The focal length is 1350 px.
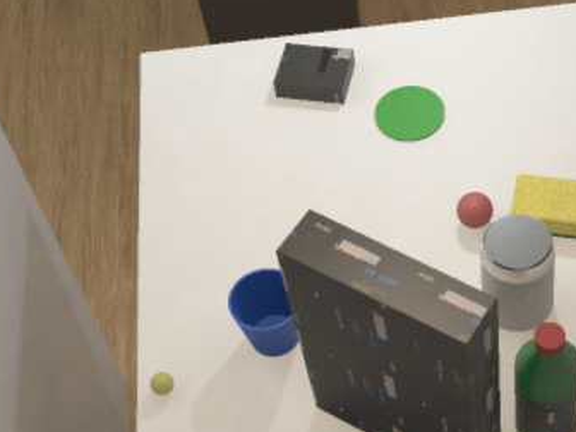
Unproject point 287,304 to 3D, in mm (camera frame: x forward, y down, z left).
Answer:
(1502, 98, 1)

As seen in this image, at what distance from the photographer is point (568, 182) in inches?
60.60

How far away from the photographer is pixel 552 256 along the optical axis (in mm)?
1396

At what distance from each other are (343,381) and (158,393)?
231 mm

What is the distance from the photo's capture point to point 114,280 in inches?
103.88

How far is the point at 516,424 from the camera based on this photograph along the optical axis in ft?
4.520

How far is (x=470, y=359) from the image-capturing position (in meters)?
1.157

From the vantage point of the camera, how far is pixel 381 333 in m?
1.212

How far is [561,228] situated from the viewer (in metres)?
1.520

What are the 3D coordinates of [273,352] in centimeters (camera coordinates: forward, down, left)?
(148.2, 14.9, 1.6)

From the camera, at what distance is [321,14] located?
2507 mm

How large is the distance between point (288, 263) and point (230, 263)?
36.7 centimetres
